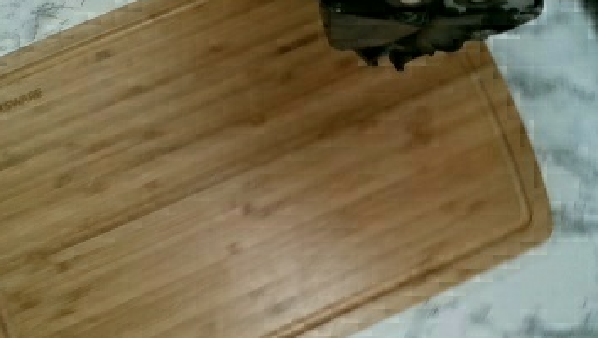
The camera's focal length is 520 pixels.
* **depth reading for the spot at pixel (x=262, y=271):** 0.38 meters.
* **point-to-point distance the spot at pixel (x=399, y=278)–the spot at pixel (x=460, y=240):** 0.05 meters.
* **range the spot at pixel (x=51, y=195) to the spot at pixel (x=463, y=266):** 0.31 meters.
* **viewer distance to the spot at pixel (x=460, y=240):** 0.39 meters.
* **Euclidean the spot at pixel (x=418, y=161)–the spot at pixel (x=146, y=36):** 0.23 meters.
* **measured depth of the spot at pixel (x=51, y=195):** 0.39 meters.
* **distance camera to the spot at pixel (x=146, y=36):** 0.41 meters.
